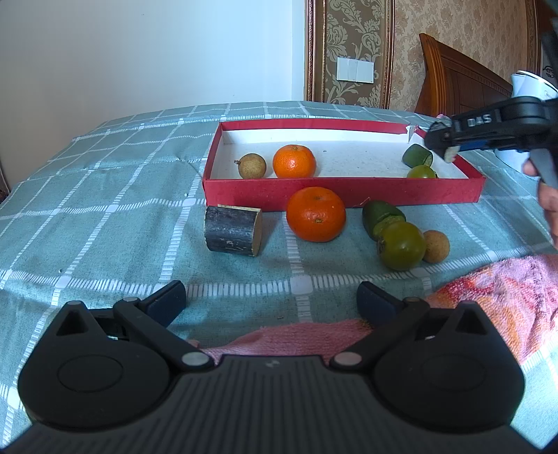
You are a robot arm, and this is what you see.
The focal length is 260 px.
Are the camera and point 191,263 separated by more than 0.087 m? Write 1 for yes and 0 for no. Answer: 1
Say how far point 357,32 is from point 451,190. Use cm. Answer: 83.6 cm
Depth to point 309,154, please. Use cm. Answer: 24.9 cm
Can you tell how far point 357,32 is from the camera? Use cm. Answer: 72.6 cm
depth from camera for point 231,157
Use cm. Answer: 31.5 cm
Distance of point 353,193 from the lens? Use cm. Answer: 21.4 cm
